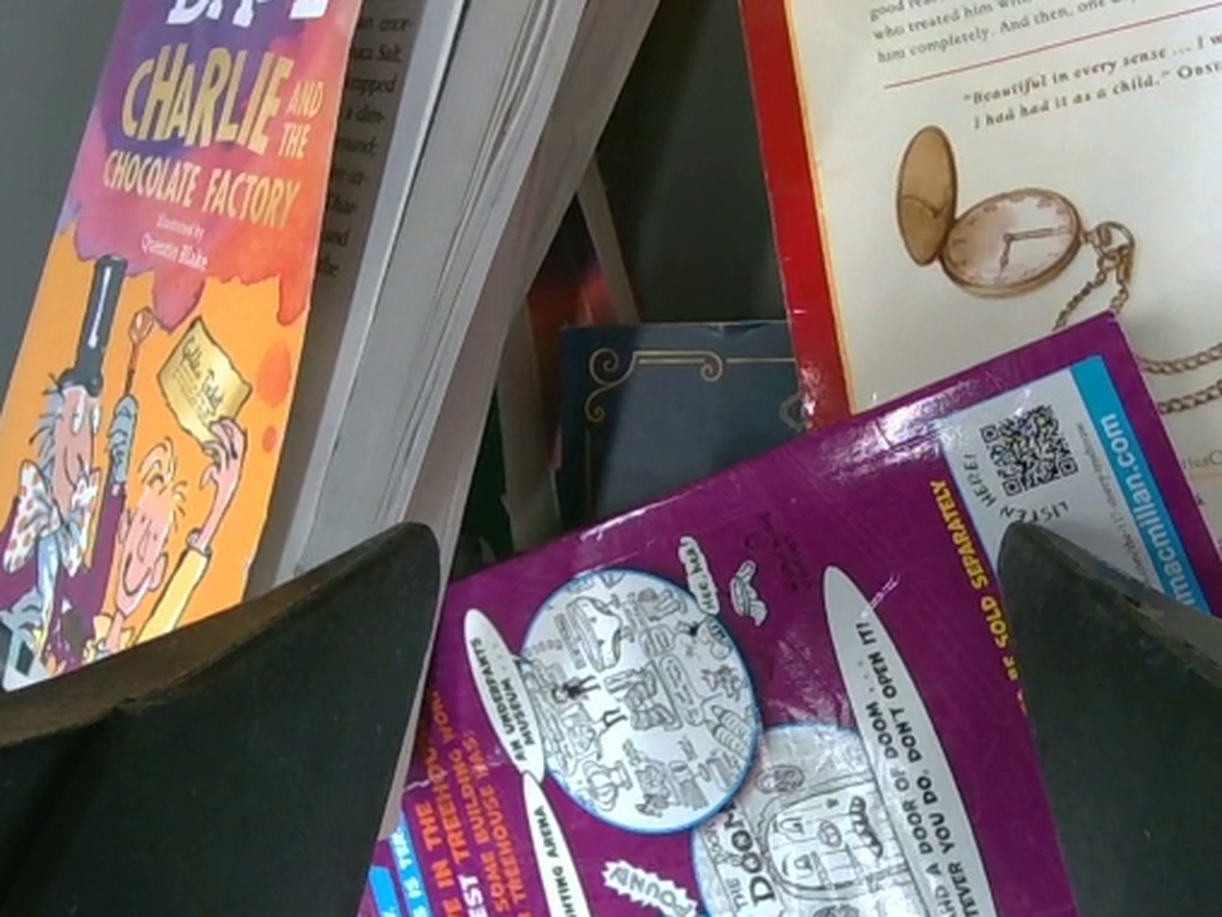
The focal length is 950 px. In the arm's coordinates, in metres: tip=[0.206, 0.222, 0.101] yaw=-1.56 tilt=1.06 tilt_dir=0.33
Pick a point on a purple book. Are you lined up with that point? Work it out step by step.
Purple book: pixel (727, 756)
Spot straight below the gripper: (779, 542)
Offset right in the picture ≈ -0.012 m
Offset up in the picture ≈ -0.040 m
Picture right, in the arm's axes = (cos(yaw), sin(yaw)) = (cos(-1.56), sin(-1.56)) = (0.011, -1.000)
Picture up, in the arm's axes = (-sin(yaw), cos(yaw)) = (1.000, 0.011)
Move = offset right × picture right + offset up × picture up = -0.012 × (0.011, -1.000) + (-0.040) × (1.000, 0.011) = (-0.040, 0.012) m
Goal = tip + move = (0.206, 0.222) + (-0.040, 0.012) = (0.166, 0.234) m
Distance to move = √((-0.040)² + 0.012²) = 0.042 m
Lined up (within 0.02 m)? 0.042 ≥ 0.02, so no
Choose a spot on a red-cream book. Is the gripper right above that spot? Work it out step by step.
Red-cream book: pixel (1151, 78)
Spot straight below the gripper: (779, 542)
Offset right in the picture ≈ 0.062 m
Offset up in the picture ≈ 0.088 m
Picture right, in the arm's axes = (cos(yaw), sin(yaw)) = (cos(-1.56), sin(-1.56)) = (0.011, -1.000)
Picture up, in the arm's axes = (-sin(yaw), cos(yaw)) = (1.000, 0.011)
Move = offset right × picture right + offset up × picture up = 0.062 × (0.011, -1.000) + 0.088 × (1.000, 0.011) = (0.089, -0.061) m
Goal = tip + move = (0.206, 0.222) + (0.089, -0.061) = (0.295, 0.161) m
Distance to move = √(0.089² + (-0.061)²) = 0.108 m
Lined up (within 0.02 m)? 0.108 ≥ 0.02, so no
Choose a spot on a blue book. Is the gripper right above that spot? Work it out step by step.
Blue book: pixel (669, 407)
Spot straight below the gripper: (779, 542)
Offset right in the picture ≈ -0.041 m
Offset up in the picture ≈ 0.028 m
Picture right, in the arm's axes = (cos(yaw), sin(yaw)) = (cos(-1.56), sin(-1.56)) = (0.011, -1.000)
Picture up, in the arm's axes = (-sin(yaw), cos(yaw)) = (1.000, 0.011)
Move = offset right × picture right + offset up × picture up = -0.041 × (0.011, -1.000) + 0.028 × (1.000, 0.011) = (0.028, 0.041) m
Goal = tip + move = (0.206, 0.222) + (0.028, 0.041) = (0.234, 0.263) m
Distance to move = √(0.028² + 0.041²) = 0.050 m
Lined up (within 0.02 m)? 0.050 ≥ 0.02, so no
